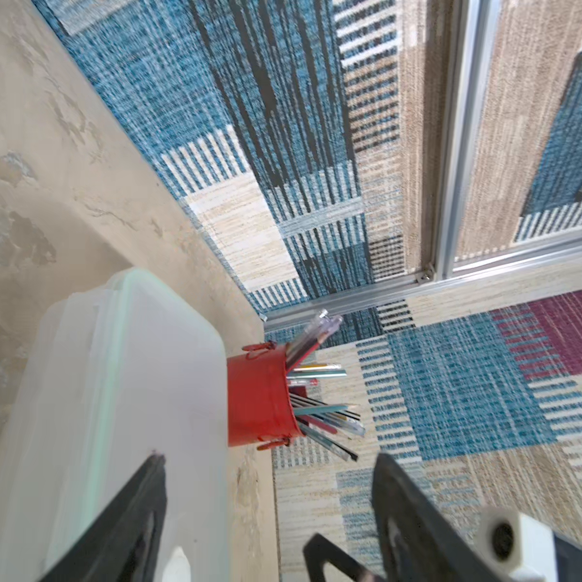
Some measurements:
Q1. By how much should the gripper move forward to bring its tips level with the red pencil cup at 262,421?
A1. 6.7 in from the fingertips.

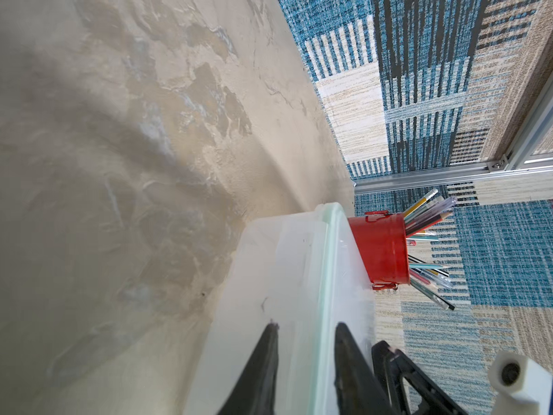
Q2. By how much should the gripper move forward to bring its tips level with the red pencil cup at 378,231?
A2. 7.6 in from the fingertips.

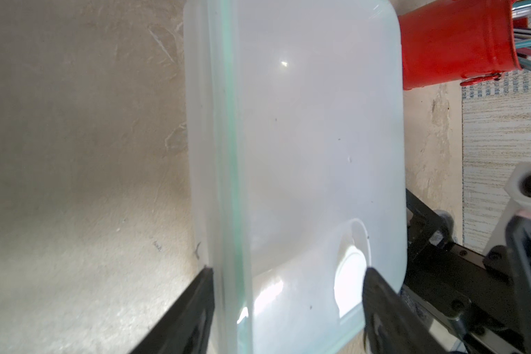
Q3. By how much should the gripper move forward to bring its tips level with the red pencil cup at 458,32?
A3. 7.8 in from the fingertips.

